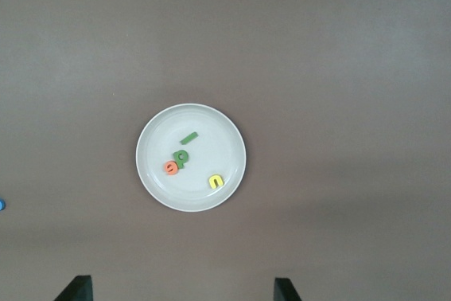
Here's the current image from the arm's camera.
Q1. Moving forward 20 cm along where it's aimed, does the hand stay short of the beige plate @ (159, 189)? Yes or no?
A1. Yes.

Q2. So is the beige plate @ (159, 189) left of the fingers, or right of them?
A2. Left.

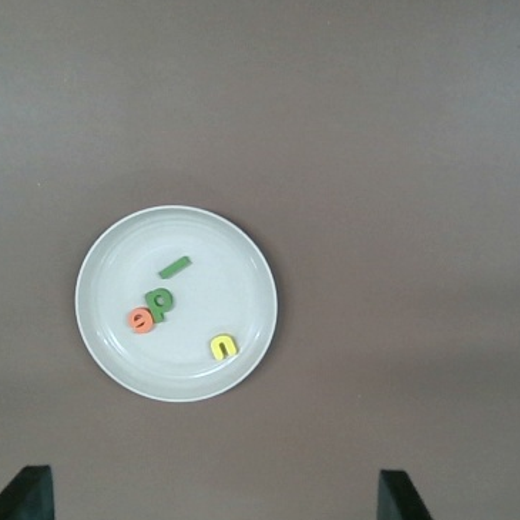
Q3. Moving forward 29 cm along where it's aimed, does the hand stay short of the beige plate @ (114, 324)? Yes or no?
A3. Yes.

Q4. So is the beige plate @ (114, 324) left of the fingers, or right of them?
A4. Left.

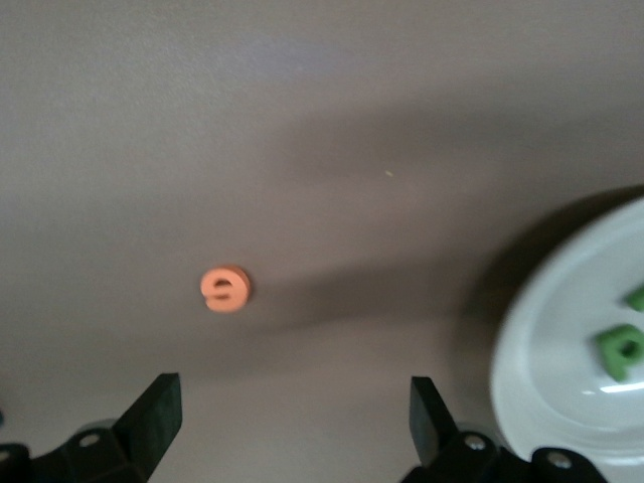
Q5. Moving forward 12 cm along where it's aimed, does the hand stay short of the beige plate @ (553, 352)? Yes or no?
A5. No.

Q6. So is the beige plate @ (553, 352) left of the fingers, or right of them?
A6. Right.

